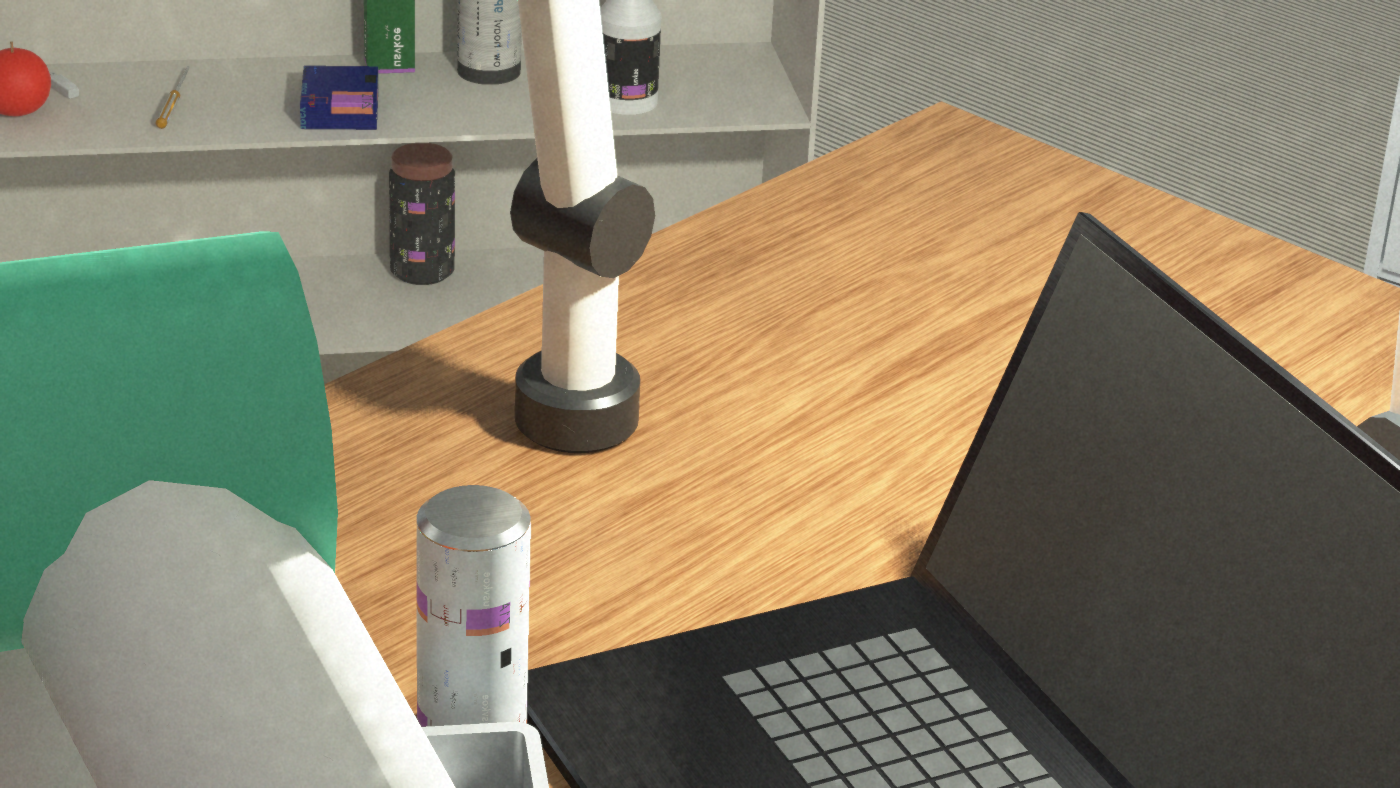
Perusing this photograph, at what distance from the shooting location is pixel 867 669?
147.4cm

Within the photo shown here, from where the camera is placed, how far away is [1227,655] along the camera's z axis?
135.1cm

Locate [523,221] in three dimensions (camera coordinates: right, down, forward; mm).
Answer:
(-97, -95, 1613)

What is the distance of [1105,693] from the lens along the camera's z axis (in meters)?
1.42

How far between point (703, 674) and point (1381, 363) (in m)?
0.55

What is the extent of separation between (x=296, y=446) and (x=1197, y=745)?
0.71m

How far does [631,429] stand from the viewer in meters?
1.67

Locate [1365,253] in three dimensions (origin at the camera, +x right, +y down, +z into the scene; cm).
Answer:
(82.0, -17.3, 361.0)

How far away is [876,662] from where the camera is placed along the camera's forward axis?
1482mm

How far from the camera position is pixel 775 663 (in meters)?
1.48

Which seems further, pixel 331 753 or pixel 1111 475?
pixel 1111 475

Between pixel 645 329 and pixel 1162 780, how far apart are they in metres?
0.53

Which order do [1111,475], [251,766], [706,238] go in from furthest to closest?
[706,238]
[1111,475]
[251,766]

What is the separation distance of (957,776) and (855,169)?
2.225 feet

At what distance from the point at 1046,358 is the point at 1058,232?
454mm

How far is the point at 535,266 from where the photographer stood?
118.06 inches

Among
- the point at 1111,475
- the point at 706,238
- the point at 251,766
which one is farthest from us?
the point at 706,238

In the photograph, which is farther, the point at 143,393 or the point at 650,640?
the point at 650,640

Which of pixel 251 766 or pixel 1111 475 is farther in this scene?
pixel 1111 475

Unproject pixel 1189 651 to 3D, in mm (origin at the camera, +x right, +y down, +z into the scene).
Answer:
(229, 121, 1372)

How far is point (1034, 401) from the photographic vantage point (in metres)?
1.49

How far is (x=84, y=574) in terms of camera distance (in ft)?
2.40

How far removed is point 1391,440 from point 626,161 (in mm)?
1579
